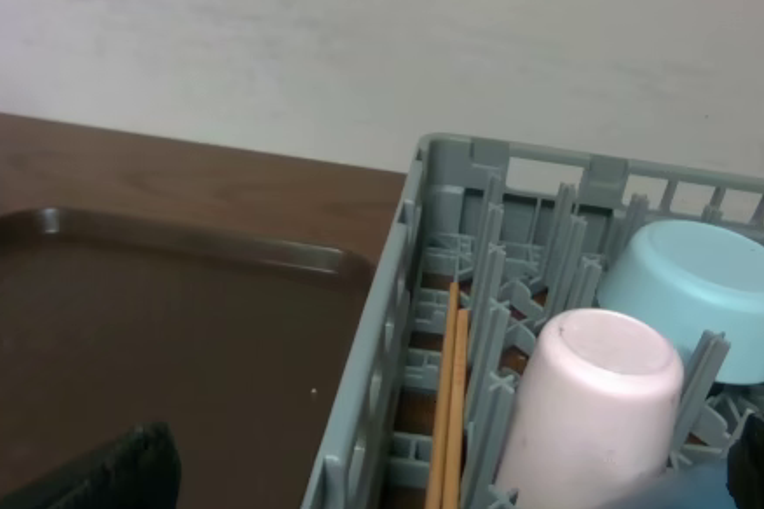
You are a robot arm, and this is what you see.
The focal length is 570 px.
Q: How far must I translate sideways so my jaws align with the pale pink cup at (586, 443) (inches)? Roughly is fine.
A: right by 2
Q: How far away along the pointing direction is the pale pink cup at (586, 443) from the gripper fingertips (inches)? Roughly is fine.
A: 4
